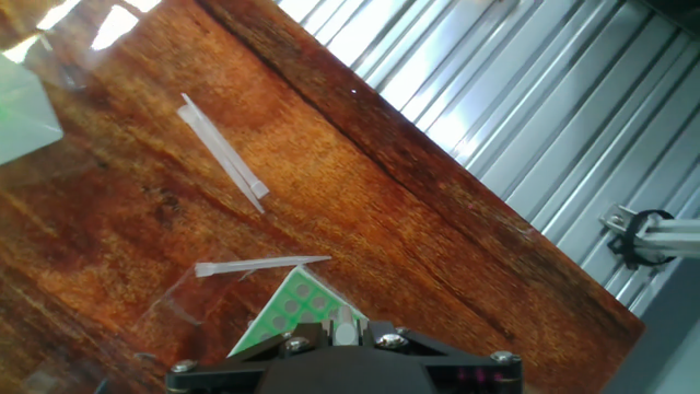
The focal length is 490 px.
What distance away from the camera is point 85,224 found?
0.55 meters

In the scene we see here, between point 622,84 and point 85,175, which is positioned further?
point 622,84

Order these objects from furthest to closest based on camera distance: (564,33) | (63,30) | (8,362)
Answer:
(564,33) > (63,30) > (8,362)

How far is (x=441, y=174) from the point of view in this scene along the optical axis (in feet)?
1.94

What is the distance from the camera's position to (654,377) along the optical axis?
1.942ft

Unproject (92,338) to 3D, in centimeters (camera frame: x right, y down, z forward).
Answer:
(-28.4, 15.9, 54.1)

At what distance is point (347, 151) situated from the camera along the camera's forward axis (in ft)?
1.91

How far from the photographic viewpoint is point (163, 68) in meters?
0.57

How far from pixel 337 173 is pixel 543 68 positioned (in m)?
0.29

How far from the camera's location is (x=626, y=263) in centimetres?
59.8

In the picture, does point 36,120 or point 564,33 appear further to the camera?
point 564,33

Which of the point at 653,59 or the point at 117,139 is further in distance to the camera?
the point at 653,59

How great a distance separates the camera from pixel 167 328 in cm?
54.9

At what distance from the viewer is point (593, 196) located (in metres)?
0.60

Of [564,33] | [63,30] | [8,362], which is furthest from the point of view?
[564,33]

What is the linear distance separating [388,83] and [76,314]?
437 mm

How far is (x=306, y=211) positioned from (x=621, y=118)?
15.97 inches

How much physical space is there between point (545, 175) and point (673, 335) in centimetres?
24.7

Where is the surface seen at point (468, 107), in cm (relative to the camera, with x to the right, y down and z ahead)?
(14.0, -10.3, 60.0)

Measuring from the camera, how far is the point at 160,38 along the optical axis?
57.4 centimetres

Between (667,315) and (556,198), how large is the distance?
7.70 inches

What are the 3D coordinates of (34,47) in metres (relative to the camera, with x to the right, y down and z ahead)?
(-0.361, -0.164, 0.561)

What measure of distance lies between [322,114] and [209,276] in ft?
0.74
